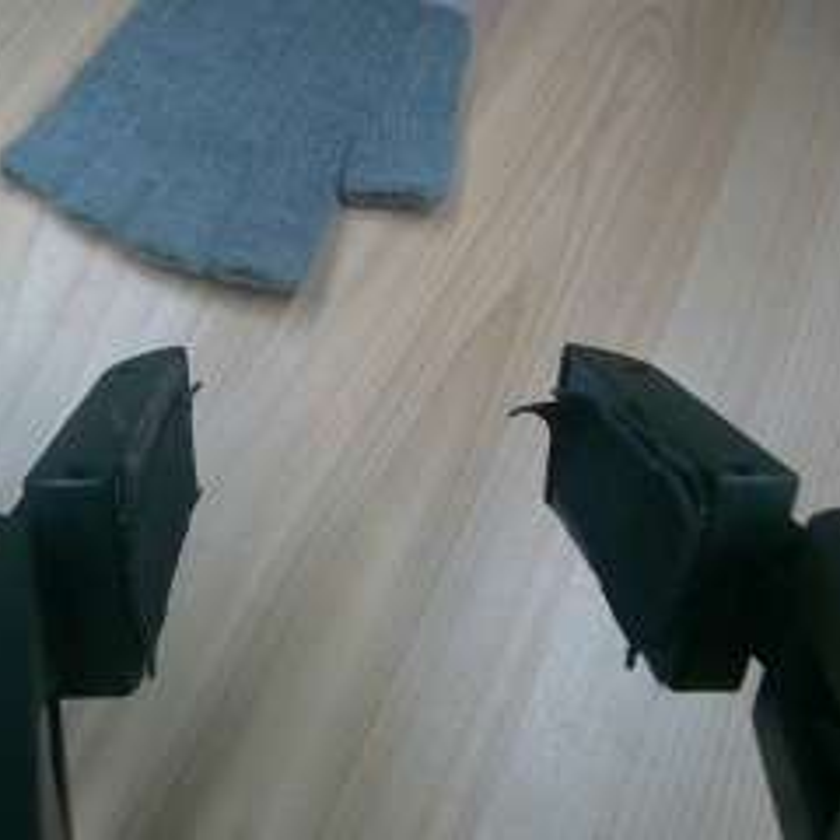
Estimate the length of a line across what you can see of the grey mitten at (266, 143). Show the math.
Real size ≈ 12.1 cm
Edges: (15, 143), (453, 143)
Size in the image = 453 - 15 = 438 px
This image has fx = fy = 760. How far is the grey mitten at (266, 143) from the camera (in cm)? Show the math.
Distance from the camera = focal length × real size / size in the image = 760 × 12.1 / 438 = 21.0 cm
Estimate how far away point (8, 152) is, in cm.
20.7
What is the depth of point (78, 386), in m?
0.188
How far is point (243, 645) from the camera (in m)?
0.167
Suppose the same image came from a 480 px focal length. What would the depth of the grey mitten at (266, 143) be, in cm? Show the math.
Distance from the camera = focal length × real size / size in the image = 480 × 12.1 / 438 = 13.3 cm
